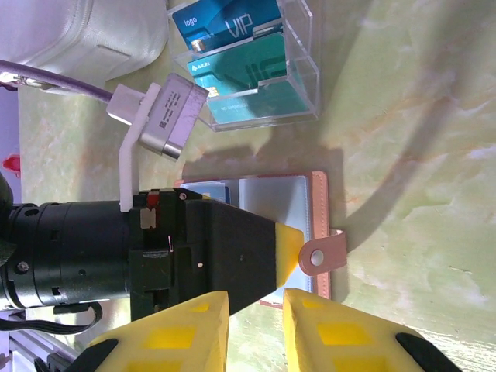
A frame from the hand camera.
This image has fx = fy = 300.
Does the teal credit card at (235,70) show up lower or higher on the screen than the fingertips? In the frame, the teal credit card at (235,70) appears higher than the fingertips.
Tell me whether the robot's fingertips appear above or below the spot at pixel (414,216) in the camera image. In the camera image, the robot's fingertips are below the spot at pixel (414,216).
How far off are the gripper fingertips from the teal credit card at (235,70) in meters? Distance from the claw tips to the teal credit card at (235,70) is estimated at 0.172 m.
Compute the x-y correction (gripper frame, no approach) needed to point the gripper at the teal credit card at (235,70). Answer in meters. In the gripper's frame, pointing the fingers straight at the teal credit card at (235,70) calls for a shift of 0.013 m left and 0.057 m up.
